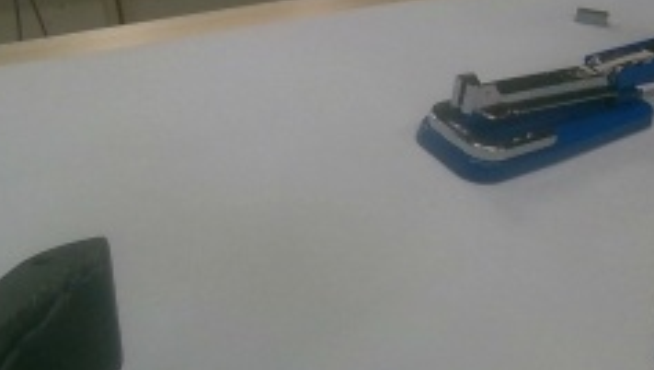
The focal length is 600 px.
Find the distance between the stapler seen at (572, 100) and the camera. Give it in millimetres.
I'd estimate 311 millimetres.

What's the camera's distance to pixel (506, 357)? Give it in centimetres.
About 20.1 centimetres from the camera.

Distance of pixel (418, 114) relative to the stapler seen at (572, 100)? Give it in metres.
That's roughly 0.081 metres.

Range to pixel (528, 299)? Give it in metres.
0.224 metres.

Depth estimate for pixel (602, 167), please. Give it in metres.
Around 0.302 metres.

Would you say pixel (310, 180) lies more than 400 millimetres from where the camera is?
no

